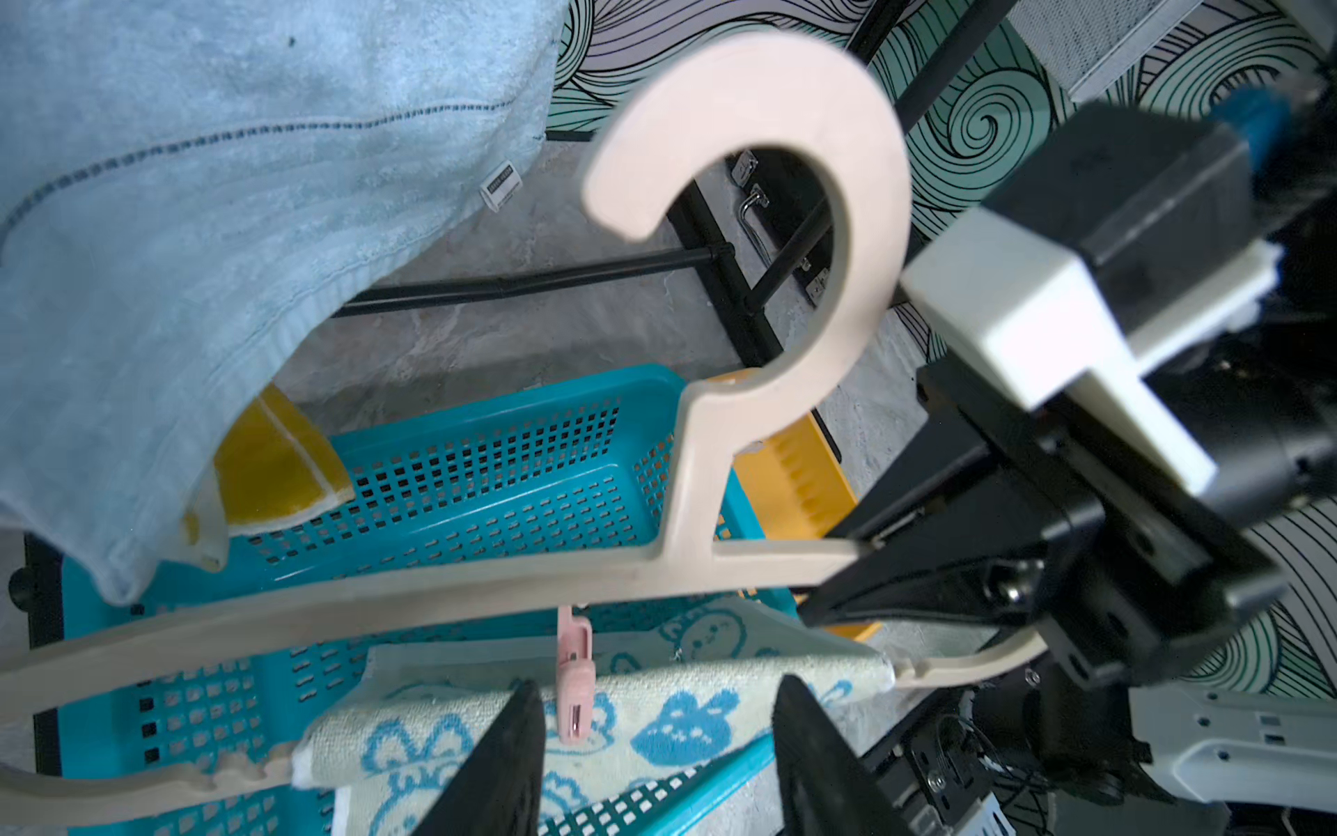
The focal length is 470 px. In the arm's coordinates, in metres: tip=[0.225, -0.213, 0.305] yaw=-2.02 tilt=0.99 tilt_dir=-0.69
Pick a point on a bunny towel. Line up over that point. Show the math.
Bunny towel: at (695, 723)
Where the gripper would land: (521, 687)
Gap right in the picture: about 0.058 m
Gap up in the picture: about -0.012 m
Picture right, in the arm's axes = (cos(yaw), sin(yaw)) = (cos(-2.02), sin(-2.02)) = (-0.434, -0.901)
Picture up, in the arm's axes = (-sin(yaw), cos(yaw)) = (0.901, -0.434)
Move = gap right * picture right + gap up * picture up = 0.058 * (-0.434, -0.901) + (-0.012) * (0.901, -0.434) = (-0.036, -0.047) m
New position = tip + move = (0.225, -0.213) + (-0.036, -0.047) = (0.189, -0.260) m
Distance to move = sqrt((-0.036)^2 + (-0.047)^2) = 0.059 m
Already lined up (within 0.02 m)? 0.059 >= 0.02, so no
